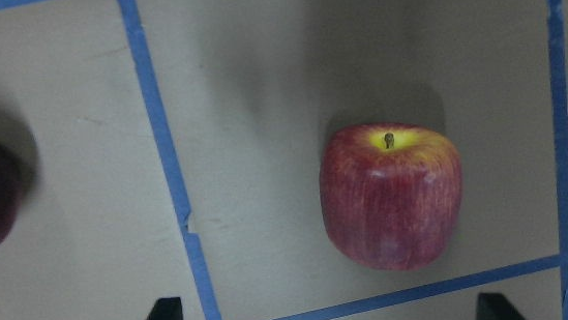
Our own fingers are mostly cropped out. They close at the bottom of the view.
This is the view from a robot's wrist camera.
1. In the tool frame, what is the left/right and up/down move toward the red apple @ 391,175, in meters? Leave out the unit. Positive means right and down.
0.035, -0.030
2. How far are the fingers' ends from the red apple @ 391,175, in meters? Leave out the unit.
0.085
